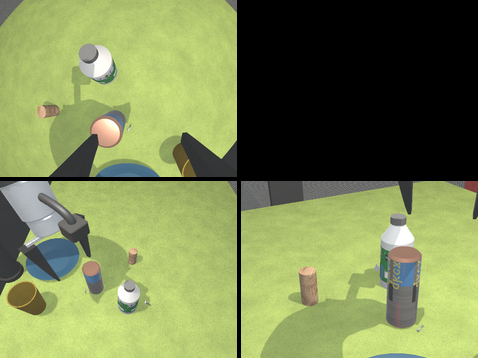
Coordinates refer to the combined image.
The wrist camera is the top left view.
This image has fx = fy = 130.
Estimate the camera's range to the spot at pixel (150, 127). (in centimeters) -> Roughly 31.4 cm
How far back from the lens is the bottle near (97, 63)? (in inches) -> Roughly 8.4 in
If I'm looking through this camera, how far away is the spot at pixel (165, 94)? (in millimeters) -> Roughly 318 mm
